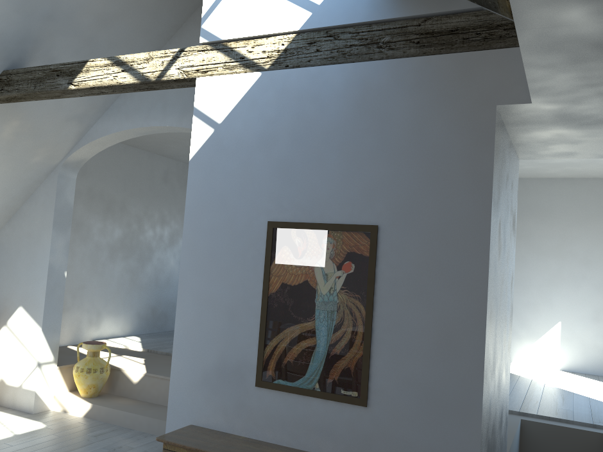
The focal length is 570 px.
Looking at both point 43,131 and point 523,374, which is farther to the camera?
point 523,374

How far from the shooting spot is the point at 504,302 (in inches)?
152

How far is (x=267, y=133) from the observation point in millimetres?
3729

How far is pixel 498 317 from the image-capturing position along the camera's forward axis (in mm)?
3534

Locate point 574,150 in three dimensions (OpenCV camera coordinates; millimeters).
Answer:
(1937, -538, 4056)

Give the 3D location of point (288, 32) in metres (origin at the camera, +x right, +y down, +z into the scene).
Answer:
(-0.08, -1.28, 3.75)

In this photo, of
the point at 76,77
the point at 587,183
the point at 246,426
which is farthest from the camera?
the point at 587,183

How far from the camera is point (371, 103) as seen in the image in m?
3.44

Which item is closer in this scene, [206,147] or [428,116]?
[428,116]

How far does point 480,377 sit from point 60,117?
4.77 m

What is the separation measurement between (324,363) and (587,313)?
21.7 feet

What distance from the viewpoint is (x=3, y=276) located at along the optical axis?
654 centimetres

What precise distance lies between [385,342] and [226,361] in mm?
1083

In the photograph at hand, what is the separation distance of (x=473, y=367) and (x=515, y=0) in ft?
6.23

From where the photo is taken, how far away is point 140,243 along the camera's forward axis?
9061 mm

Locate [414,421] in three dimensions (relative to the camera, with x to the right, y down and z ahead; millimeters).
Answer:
(621, 1080, 3159)

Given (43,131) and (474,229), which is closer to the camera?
(474,229)

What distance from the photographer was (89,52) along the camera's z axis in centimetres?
534

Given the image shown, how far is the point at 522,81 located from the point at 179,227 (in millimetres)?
7677

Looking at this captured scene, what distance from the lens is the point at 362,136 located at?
3.44 meters

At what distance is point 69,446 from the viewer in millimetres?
5228

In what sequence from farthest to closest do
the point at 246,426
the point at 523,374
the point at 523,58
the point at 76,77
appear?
the point at 523,374
the point at 76,77
the point at 246,426
the point at 523,58

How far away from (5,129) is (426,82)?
422 cm
